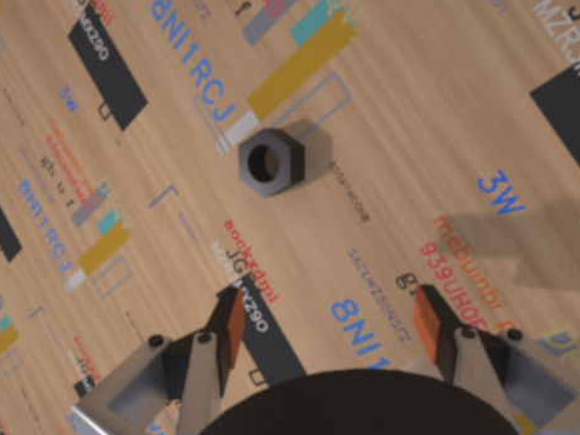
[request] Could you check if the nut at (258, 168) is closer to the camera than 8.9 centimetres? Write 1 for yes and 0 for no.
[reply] 0
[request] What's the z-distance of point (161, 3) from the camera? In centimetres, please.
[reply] about 24.1 centimetres
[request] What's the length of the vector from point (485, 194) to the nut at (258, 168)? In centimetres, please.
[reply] about 11.8 centimetres
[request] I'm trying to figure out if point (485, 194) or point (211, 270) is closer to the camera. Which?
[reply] point (485, 194)
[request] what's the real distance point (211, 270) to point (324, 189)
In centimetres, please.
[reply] about 10.0 centimetres
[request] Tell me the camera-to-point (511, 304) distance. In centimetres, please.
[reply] about 17.6 centimetres
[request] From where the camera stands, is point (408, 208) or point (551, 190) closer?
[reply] point (551, 190)
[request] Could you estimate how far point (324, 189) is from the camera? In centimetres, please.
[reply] about 21.2 centimetres
